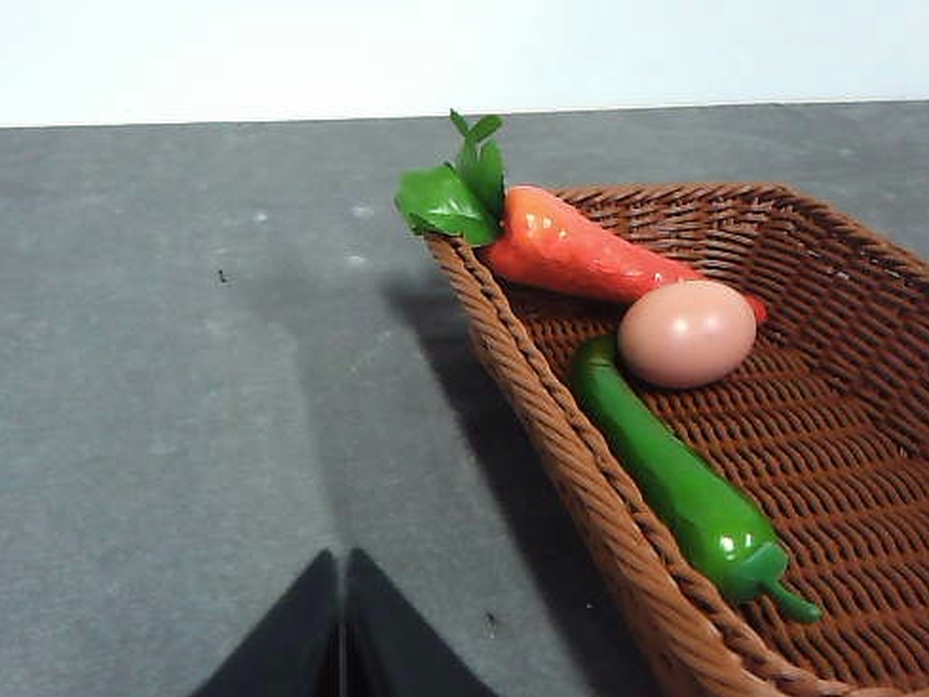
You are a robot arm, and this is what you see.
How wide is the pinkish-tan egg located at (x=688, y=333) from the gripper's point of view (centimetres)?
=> about 5.3 centimetres
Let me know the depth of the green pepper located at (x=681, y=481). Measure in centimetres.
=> about 27.4 centimetres
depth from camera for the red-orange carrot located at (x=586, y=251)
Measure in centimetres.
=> about 37.3 centimetres
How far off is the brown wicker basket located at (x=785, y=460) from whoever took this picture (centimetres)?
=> about 33.0 centimetres
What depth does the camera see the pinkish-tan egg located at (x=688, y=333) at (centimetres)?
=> about 34.6 centimetres
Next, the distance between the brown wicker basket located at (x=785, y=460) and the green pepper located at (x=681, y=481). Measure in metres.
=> about 0.083 metres
